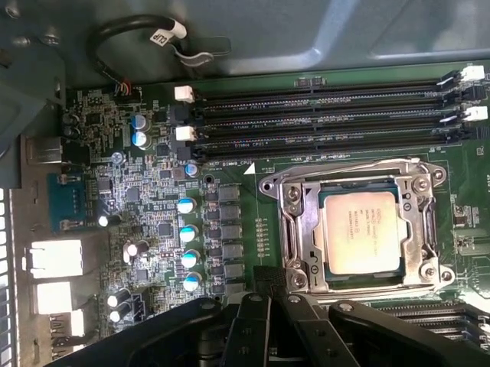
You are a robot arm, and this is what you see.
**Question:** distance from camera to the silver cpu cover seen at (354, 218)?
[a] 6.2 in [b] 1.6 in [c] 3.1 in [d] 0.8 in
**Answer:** a

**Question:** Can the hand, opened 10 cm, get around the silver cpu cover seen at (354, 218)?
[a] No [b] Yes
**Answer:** b

